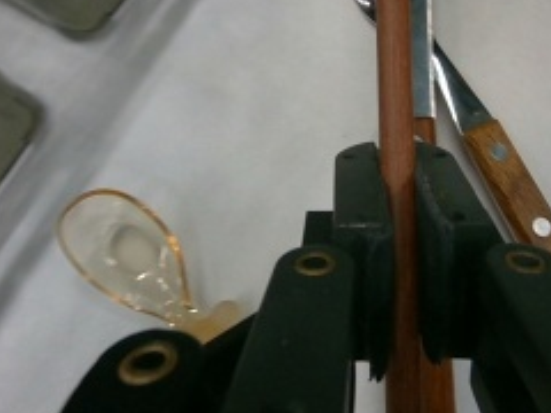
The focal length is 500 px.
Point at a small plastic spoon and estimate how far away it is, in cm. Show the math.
Position in the image: (120, 246)
Opposite edges: (116, 299), (176, 239)
Size in pixels = sqrt((176 - 116)^2 + (299 - 239)^2) = 85 px
True size ≈ 2.5 cm
Depth = focal length * true size / size in pixels = 500 * 2.5 / 85 = 14.7 cm
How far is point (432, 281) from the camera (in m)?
0.081
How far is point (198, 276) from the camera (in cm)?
15.7
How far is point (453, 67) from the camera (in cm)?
17.5
